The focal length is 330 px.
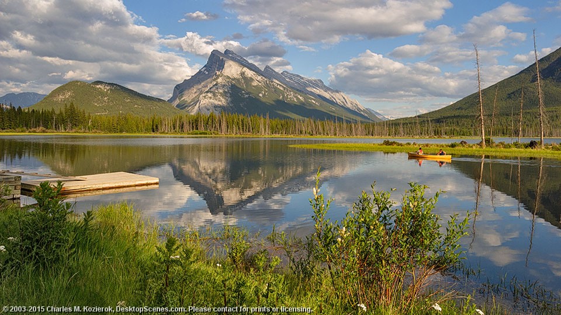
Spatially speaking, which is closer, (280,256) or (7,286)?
(7,286)

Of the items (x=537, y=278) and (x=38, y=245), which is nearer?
(x=38, y=245)

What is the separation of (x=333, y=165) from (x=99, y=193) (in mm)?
29292

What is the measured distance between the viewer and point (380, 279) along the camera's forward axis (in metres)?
6.50

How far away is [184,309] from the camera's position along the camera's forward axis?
181 inches

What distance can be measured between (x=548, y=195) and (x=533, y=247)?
13702 mm

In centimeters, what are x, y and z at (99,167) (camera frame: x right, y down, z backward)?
(-2030, 115, -3675)

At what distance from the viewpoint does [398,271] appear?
6613 mm

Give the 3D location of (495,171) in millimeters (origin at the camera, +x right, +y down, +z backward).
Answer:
(24412, 1623, -37125)

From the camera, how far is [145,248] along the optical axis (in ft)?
31.4

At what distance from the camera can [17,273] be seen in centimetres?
570

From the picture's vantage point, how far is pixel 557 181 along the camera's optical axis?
29.0 meters

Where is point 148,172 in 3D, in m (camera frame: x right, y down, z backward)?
(-13.87, 1.62, -34.31)

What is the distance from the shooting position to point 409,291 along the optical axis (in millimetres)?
6551

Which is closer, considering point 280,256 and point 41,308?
point 41,308

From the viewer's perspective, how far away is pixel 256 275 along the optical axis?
6637 mm

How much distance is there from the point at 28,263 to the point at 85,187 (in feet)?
62.1

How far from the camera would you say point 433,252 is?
617 cm

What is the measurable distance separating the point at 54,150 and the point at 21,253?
205ft

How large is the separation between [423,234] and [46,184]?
774 centimetres

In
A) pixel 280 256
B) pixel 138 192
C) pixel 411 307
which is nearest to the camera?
pixel 411 307

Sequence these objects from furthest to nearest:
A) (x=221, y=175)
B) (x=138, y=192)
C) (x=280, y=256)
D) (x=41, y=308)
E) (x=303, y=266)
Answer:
(x=221, y=175) → (x=138, y=192) → (x=280, y=256) → (x=303, y=266) → (x=41, y=308)

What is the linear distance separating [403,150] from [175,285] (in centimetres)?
7645
